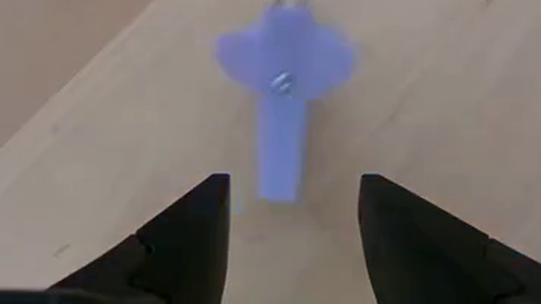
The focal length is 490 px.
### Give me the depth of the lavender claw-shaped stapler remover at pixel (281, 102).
0.143 meters.

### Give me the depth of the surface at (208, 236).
0.078 meters.

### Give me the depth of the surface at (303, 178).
0.151 meters.

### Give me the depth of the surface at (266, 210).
0.151 meters.

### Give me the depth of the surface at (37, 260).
0.153 meters.

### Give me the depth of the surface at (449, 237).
0.077 meters.

